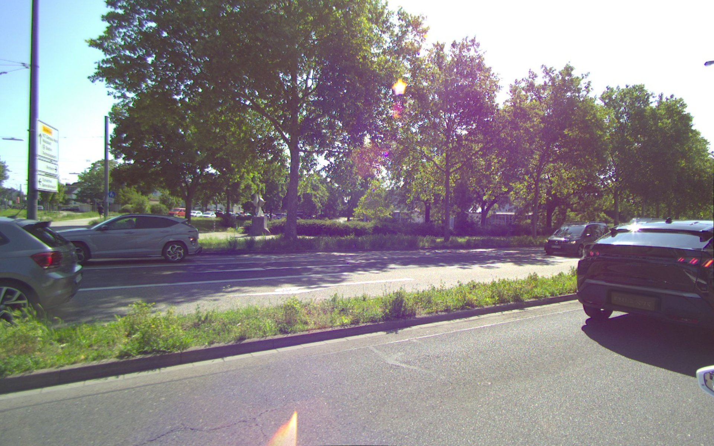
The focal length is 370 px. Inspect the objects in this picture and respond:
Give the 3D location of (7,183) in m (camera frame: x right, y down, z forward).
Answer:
(-39.16, -4.50, 40.71)

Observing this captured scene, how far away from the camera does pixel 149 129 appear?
30128mm

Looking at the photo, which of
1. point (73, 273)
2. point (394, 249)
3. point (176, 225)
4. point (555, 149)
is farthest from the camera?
point (555, 149)

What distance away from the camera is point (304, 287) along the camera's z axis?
7842 mm

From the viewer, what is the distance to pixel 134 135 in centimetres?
3001

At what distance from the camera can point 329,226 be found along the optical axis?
30732mm

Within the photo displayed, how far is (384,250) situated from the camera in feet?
58.6

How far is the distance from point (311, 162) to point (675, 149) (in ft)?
137

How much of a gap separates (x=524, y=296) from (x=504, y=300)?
56 centimetres

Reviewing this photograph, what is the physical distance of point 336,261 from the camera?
1276 centimetres

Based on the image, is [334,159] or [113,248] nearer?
[113,248]

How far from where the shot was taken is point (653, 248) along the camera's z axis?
14.2ft

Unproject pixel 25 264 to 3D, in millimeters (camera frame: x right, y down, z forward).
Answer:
(-4360, 479, 4777)

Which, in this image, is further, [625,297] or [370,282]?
[370,282]

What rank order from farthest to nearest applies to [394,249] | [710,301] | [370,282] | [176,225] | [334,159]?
[334,159] → [394,249] → [176,225] → [370,282] → [710,301]

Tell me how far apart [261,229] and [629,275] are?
2708 cm

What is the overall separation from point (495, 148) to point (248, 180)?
22.6 meters

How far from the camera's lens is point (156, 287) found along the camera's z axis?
7.37m

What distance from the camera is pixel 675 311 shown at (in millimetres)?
4233

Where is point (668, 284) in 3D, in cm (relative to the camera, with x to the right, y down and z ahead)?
(356, 65, 422)

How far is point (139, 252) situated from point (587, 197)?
5824 centimetres

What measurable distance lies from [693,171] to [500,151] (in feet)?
145

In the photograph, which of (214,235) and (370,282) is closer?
(370,282)
